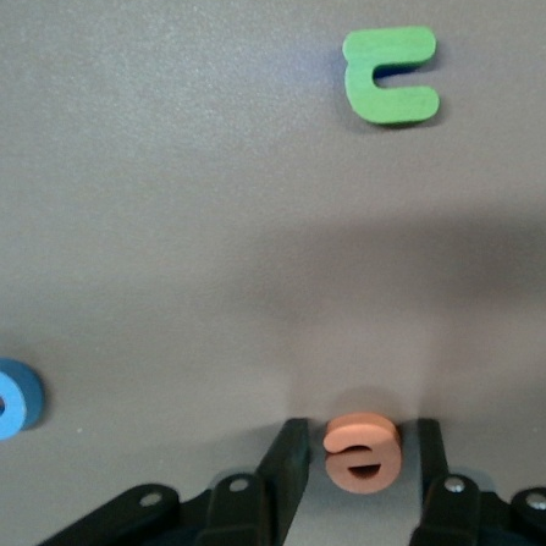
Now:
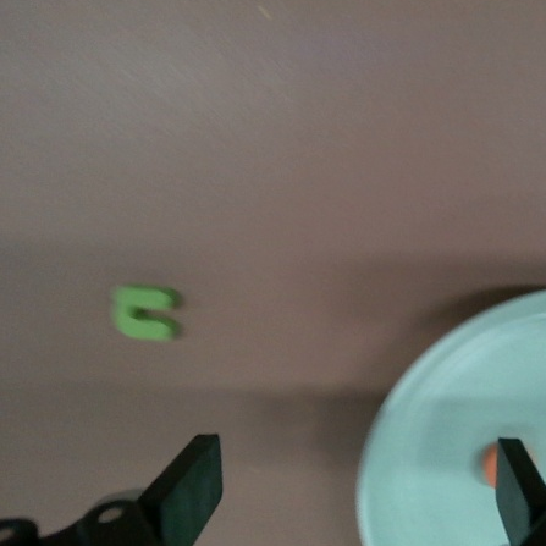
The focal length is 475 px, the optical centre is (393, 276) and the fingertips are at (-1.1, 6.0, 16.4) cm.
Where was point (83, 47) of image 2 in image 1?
out of view
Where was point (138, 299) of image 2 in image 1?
[388, 46]
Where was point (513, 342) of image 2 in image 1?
out of view
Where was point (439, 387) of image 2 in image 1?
out of view
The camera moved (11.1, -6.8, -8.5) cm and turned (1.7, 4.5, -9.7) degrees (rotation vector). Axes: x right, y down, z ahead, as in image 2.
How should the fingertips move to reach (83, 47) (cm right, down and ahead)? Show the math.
In image 1: out of view, so can't triangulate
Depth by eye ≈ 19.5 cm
Right of the camera ≈ -12.9 cm
Down from the camera ≈ -9.6 cm
Offset = (right, down, depth) − fingertips = (-12.9, -9.6, 19.5) − (-1.1, 6.0, 16.4) = (-11.8, -15.6, 3.1) cm
Between the fingers? no
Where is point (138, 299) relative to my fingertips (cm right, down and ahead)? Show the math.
In image 1: (388, 46)
Lens distortion: small
Corrected for the turn = (388, 46) rotated by (-1.7, -4.5, 9.7) degrees = (388, 62)
Shift in x = 388 − 138 = 250 px
Pixels from centre = 388 − 393 = -5 px
Depth = (focal length × move right − pixels from centre × move ahead) ÷ shift = (475 × 11.1 − (-5) × (-8.5)) ÷ 250 = (5272.5 − 42.5) ÷ 250 = 5230 ÷ 250 = 20.9 cm
Right of the camera ≈ -11.4 cm
Down from the camera ≈ 1.0 cm
Offset = (right, down, depth) − fingertips = (-11.4, 1.0, 20.9) − (-1.1, 6.0, 16.4) = (-10.3, -5.0, 4.5) cm
Between the fingers? no
